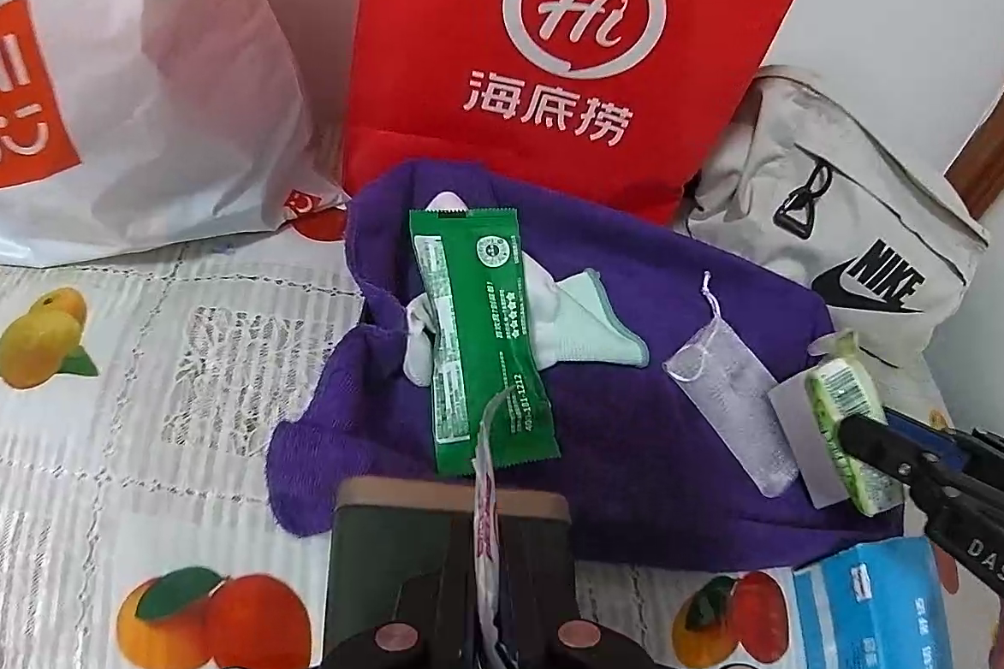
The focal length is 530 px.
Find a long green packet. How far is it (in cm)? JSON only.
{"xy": [482, 344], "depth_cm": 23.8}
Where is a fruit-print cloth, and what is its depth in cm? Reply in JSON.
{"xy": [62, 404], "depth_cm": 19.7}
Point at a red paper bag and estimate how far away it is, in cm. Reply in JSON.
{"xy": [576, 19], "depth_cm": 21.7}
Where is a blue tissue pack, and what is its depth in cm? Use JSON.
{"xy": [876, 652], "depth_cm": 18.2}
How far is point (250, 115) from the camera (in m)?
0.216
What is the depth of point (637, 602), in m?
0.227
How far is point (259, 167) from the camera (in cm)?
24.4
